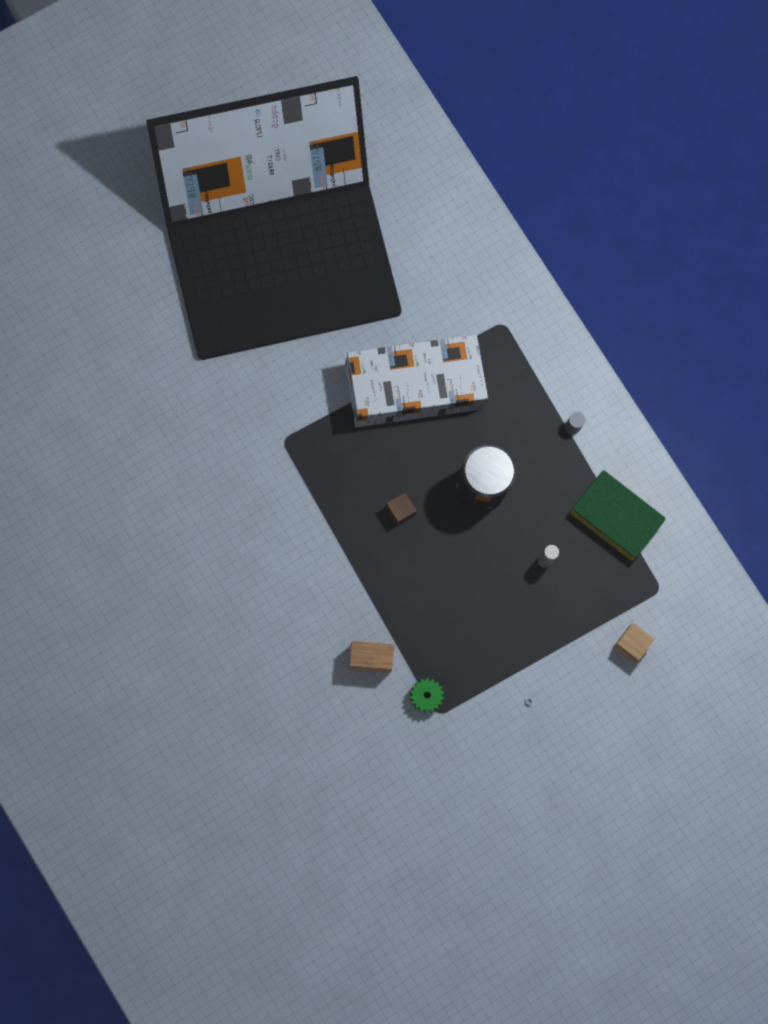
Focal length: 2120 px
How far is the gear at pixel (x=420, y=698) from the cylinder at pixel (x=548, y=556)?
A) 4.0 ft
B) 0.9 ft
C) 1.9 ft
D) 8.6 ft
B) 0.9 ft

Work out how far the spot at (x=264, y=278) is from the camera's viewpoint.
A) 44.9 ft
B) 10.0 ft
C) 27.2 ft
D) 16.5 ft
B) 10.0 ft

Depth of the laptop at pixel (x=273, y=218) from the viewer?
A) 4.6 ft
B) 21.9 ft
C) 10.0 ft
C) 10.0 ft

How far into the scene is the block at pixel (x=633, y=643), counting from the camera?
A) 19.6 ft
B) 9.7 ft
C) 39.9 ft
B) 9.7 ft

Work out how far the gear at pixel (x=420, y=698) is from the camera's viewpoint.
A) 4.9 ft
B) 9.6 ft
B) 9.6 ft

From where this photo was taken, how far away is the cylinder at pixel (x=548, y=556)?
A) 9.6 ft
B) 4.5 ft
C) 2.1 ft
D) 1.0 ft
A) 9.6 ft

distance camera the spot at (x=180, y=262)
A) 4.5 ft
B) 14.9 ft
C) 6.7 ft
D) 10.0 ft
D) 10.0 ft

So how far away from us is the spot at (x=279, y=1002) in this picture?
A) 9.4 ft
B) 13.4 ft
A) 9.4 ft

